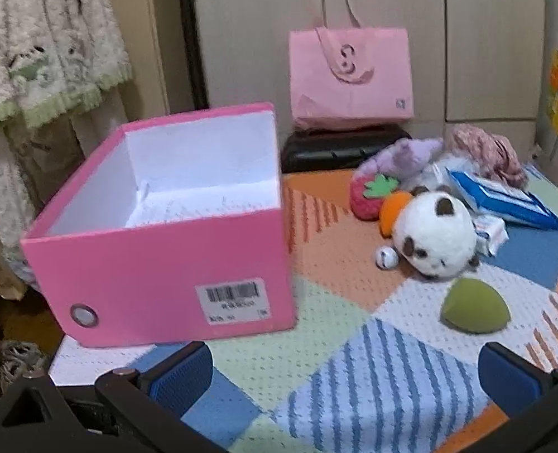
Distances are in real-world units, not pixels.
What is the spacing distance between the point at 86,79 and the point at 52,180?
1.693 feet

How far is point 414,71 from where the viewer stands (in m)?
1.13

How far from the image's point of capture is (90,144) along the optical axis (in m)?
1.23

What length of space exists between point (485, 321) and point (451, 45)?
106.1cm

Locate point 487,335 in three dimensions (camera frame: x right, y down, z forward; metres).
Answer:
(0.161, 0.085, 0.286)

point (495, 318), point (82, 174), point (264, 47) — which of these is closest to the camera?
point (495, 318)

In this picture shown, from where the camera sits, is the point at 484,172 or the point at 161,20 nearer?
the point at 484,172

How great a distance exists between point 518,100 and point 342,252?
3.648 feet

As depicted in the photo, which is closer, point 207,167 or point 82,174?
point 82,174

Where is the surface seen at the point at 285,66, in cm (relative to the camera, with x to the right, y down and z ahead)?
(1.0, -45.6, 112.8)

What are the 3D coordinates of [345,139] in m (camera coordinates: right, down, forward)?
(0.169, -0.228, 1.066)

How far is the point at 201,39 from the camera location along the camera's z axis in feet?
3.58

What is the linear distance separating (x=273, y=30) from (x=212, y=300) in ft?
3.21

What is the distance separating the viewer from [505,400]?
4.14 inches

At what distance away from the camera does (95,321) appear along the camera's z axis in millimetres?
314

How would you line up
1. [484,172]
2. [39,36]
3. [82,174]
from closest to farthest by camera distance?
[82,174] → [484,172] → [39,36]

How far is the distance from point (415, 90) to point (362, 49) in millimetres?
243

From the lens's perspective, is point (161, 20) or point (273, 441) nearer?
point (273, 441)

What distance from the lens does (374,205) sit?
0.44m

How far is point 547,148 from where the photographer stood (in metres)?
1.16

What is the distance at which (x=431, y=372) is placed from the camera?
26.6 centimetres

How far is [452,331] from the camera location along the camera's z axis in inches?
11.74

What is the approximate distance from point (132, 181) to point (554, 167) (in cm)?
123.5
